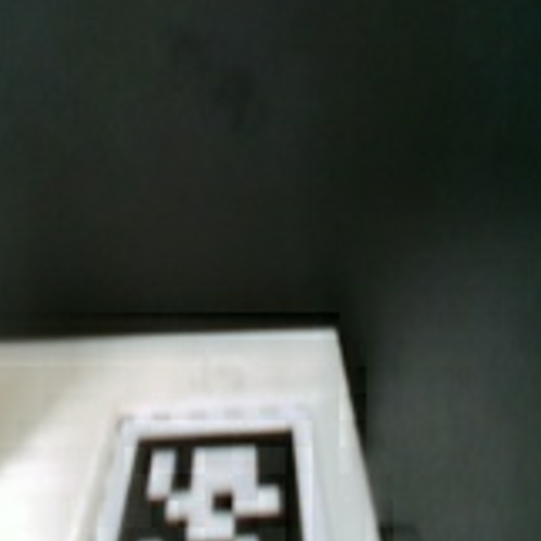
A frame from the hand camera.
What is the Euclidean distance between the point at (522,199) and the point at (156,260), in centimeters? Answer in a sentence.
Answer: The distance from the point at (522,199) to the point at (156,260) is 6.0 cm.
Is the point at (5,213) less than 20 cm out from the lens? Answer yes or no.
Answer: yes
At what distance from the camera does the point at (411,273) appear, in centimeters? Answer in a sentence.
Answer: As far as I can tell, the point at (411,273) is 8.8 cm from the camera.
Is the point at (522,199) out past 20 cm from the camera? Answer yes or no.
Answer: no
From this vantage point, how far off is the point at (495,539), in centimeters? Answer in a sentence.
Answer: The photo places the point at (495,539) at a depth of 10.0 cm.
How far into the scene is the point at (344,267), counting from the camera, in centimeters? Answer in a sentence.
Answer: The range from the camera to the point at (344,267) is 8.8 cm.
